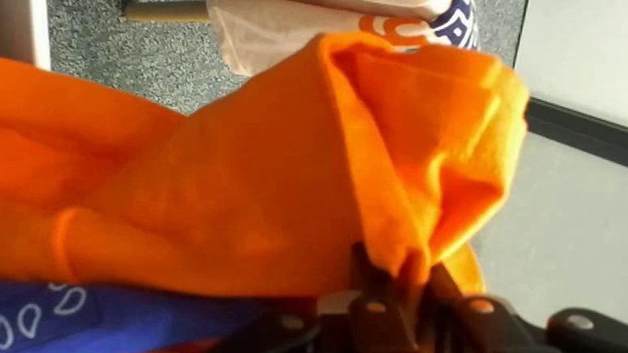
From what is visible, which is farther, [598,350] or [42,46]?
[42,46]

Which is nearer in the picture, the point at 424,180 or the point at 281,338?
the point at 281,338

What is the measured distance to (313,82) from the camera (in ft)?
0.53

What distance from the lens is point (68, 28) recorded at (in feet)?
3.42

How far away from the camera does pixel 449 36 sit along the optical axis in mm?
420

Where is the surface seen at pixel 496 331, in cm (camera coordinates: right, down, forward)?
(3.7, 3.1, 11.9)

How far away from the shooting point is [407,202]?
5.80 inches

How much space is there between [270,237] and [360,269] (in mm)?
28

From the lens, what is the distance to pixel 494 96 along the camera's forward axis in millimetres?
150

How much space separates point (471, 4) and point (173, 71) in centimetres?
87.5

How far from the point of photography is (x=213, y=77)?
4.162ft

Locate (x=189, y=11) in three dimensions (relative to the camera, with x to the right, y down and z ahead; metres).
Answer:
(-0.212, -0.279, 1.004)

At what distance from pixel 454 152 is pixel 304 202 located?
0.136 ft

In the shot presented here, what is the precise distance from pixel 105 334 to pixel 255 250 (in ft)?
0.15

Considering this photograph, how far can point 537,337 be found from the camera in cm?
12.4

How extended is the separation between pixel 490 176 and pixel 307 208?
0.05 m

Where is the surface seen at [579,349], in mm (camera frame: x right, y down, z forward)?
(52, 34, 116)

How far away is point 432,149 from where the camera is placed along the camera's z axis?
14.9cm

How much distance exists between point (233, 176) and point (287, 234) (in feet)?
0.07

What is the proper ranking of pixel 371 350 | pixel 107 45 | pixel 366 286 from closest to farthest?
pixel 371 350, pixel 366 286, pixel 107 45

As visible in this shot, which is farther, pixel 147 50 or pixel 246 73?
pixel 147 50

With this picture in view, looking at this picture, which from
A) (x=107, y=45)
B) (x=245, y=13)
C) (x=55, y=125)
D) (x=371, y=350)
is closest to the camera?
(x=371, y=350)

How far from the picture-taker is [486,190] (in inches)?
6.04
